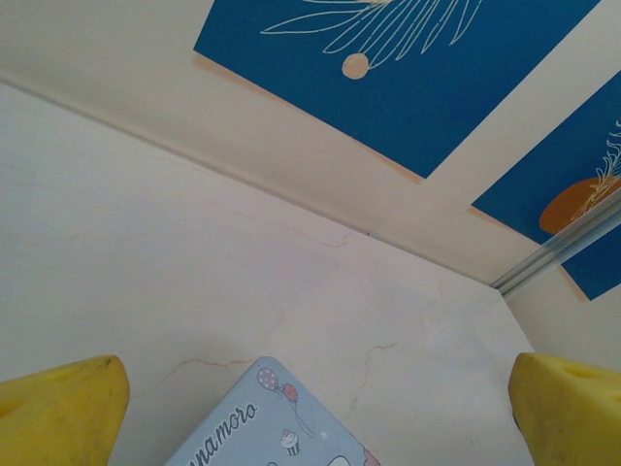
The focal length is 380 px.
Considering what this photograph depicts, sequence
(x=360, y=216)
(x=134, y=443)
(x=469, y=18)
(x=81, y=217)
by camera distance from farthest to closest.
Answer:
(x=360, y=216), (x=469, y=18), (x=81, y=217), (x=134, y=443)

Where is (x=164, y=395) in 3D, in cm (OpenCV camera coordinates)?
(-11.6, 13.0, 29.8)

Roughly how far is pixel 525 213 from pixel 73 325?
77.6cm

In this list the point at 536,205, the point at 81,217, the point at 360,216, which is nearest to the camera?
the point at 81,217

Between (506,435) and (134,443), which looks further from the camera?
(506,435)

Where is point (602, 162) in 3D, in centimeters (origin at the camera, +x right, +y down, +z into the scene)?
(53.2, -12.5, 69.2)

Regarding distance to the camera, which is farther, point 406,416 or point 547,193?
point 547,193

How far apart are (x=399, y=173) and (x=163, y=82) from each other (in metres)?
0.382

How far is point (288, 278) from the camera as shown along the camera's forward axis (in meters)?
0.477

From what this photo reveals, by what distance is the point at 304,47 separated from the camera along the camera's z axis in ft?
1.563

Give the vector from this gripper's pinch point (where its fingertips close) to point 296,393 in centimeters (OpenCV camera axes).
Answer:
(-1.3, 8.4, 18.4)

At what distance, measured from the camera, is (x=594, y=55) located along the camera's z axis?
21.43 inches

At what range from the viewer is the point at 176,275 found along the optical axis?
0.383 meters

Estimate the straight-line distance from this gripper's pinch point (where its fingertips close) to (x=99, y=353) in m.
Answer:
0.265

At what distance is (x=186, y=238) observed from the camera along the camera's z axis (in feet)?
1.393

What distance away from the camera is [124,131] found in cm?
51.2

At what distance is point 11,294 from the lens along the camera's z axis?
28.4 centimetres

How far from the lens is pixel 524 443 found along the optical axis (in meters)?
0.527

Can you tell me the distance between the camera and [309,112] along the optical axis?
539mm

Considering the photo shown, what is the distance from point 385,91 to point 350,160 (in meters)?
0.118

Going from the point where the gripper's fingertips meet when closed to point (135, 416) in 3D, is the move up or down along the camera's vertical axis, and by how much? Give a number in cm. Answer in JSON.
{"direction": "down", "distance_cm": 10.1}

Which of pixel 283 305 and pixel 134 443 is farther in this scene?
pixel 283 305

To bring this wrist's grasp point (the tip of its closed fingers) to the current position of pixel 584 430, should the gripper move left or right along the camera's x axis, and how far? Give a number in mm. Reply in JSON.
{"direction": "right", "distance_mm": 49}

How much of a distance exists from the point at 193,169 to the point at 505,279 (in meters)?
0.747

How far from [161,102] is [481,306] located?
26.53 inches

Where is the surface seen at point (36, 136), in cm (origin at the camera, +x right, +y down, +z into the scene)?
(-29.0, -9.9, 39.8)

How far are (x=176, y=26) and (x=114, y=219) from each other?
0.235m
